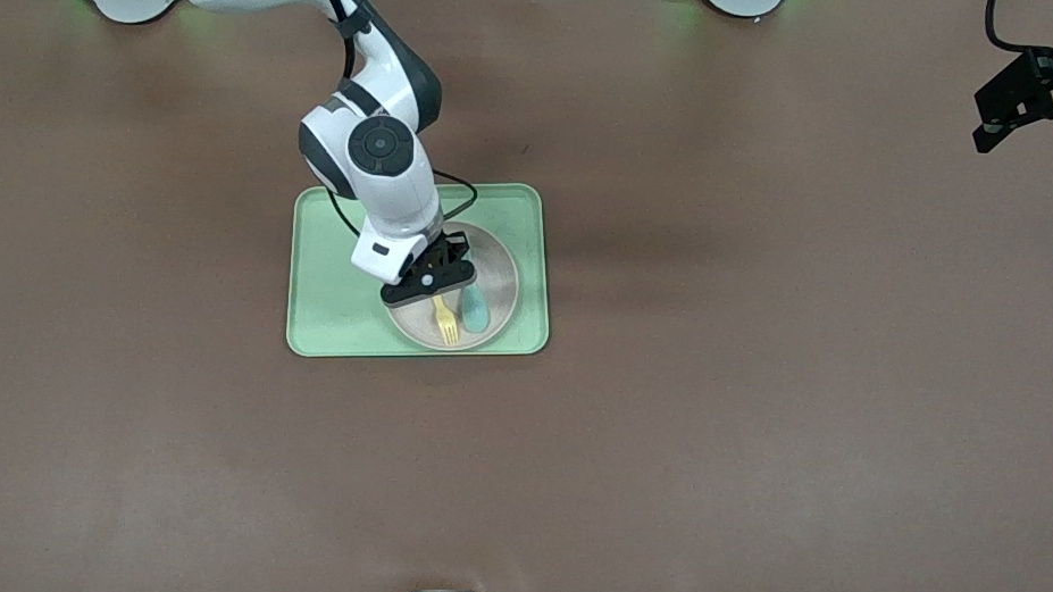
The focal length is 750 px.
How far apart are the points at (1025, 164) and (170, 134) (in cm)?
136.5
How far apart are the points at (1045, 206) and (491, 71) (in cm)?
88.2
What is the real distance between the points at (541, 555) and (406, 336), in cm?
34.5
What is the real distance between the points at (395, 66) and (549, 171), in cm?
41.7
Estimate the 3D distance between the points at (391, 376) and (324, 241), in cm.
23.5
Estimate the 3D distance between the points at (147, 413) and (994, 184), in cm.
132.7
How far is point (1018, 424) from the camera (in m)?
1.037
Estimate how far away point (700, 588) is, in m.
0.969
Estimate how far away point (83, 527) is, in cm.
101.0
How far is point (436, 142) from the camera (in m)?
1.213
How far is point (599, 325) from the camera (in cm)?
109.9
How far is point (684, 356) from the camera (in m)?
1.079
